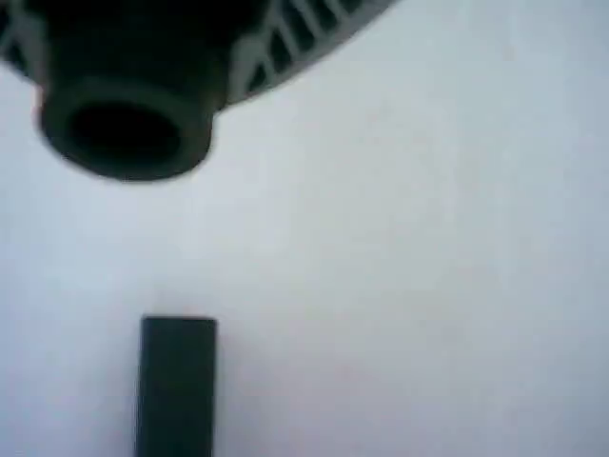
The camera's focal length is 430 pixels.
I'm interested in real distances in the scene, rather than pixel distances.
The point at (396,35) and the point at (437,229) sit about 11.5 centimeters from each other.
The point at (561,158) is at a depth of 24.2 centimeters.
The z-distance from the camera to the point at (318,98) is 25.4 centimeters.
